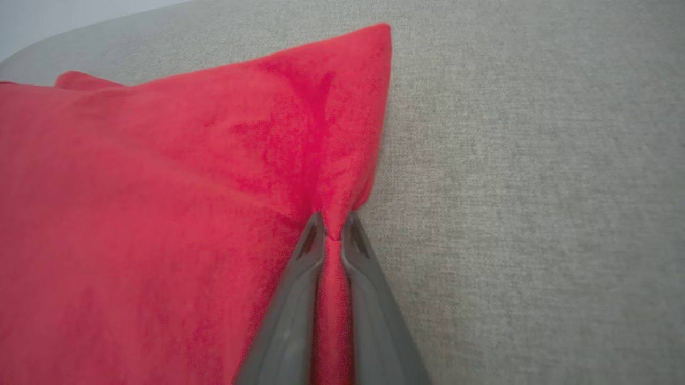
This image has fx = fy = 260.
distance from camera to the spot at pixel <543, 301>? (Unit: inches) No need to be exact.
3 inches
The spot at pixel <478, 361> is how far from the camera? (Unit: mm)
77 millimetres
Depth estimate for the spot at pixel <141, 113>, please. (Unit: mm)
134 millimetres
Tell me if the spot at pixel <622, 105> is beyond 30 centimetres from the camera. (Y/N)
N
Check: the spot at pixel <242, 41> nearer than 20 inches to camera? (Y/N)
Y
